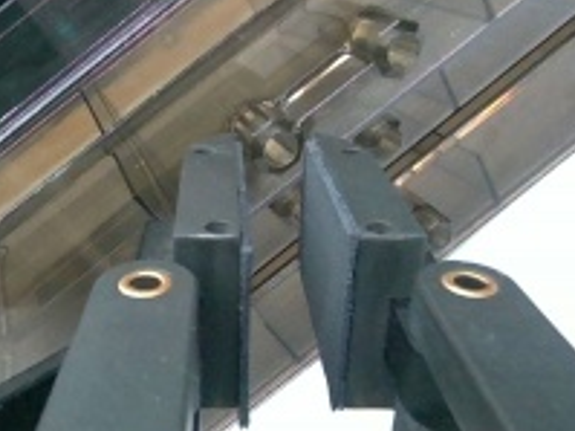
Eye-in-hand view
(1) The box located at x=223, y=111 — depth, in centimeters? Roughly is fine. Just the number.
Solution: 13
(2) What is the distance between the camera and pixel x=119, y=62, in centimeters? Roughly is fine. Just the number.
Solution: 12
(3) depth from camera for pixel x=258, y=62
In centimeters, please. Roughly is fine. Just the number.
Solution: 13
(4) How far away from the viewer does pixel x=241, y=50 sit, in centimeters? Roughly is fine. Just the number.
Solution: 13
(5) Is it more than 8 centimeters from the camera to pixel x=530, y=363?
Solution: No
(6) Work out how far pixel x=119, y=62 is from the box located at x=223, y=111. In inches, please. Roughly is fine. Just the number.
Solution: 1
